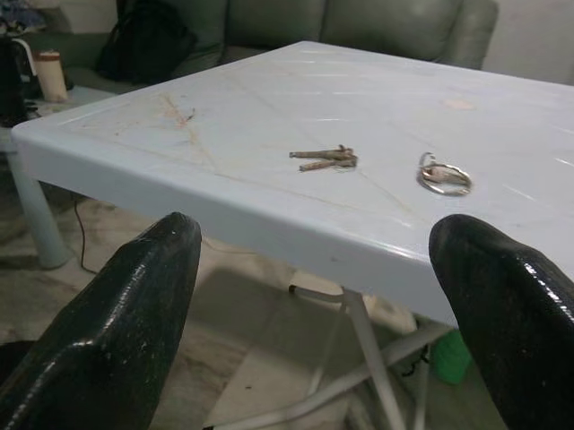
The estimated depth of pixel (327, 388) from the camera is 67.7 cm.
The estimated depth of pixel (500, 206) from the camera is 26.9 cm.
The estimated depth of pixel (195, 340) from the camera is 100.1 cm.
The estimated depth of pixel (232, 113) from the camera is 40.2 cm.
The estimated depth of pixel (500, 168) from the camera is 32.7 cm.
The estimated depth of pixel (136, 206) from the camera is 27.8 cm.
